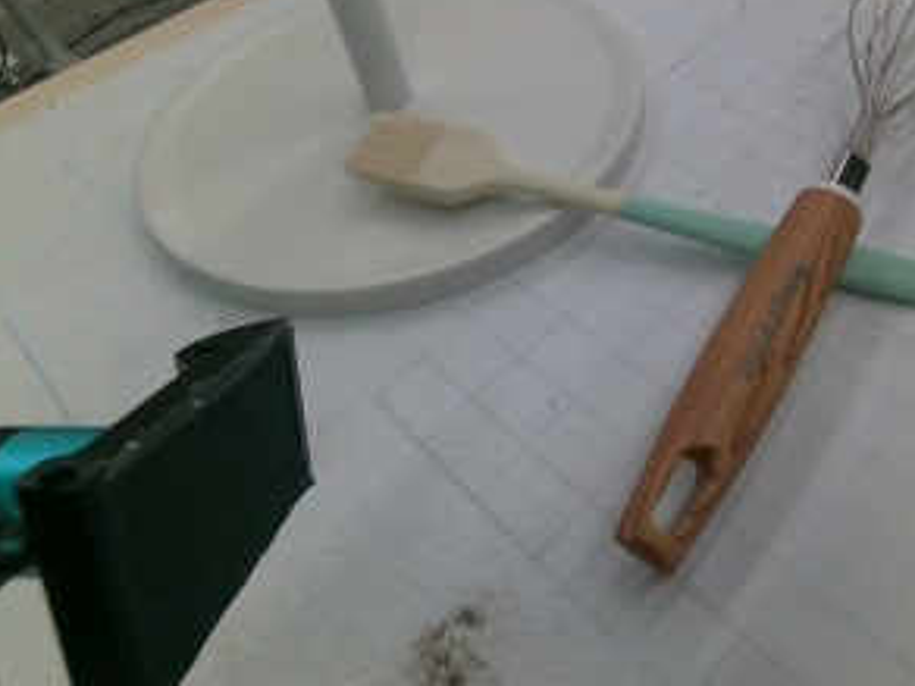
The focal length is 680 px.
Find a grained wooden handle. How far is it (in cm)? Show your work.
Location: (731, 396)
Opposite edges: (701, 352), (781, 396)
Size in the image = √((781 − 701)² + (396 − 352)²) = 91 px
Physical size ≈ 2.3 cm
Depth = focal length × physical size / size in the image = 680 × 2.3 / 91 = 17.2 cm
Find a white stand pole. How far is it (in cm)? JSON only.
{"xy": [380, 70], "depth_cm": 26.3}
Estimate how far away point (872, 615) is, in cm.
15.6
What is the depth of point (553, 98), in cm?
27.2
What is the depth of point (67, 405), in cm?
21.8
